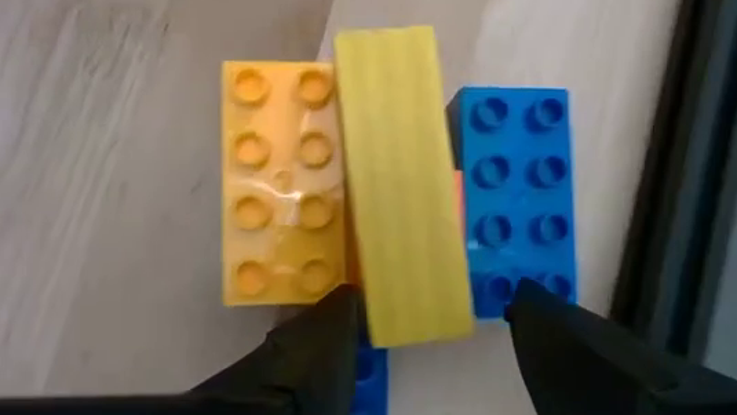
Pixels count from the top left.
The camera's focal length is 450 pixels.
depth to pixel (x=55, y=178): 13.0 centimetres
depth to pixel (x=590, y=400): 6.9 centimetres
depth to pixel (x=638, y=308): 12.6 centimetres
depth to pixel (x=39, y=375): 12.5 centimetres
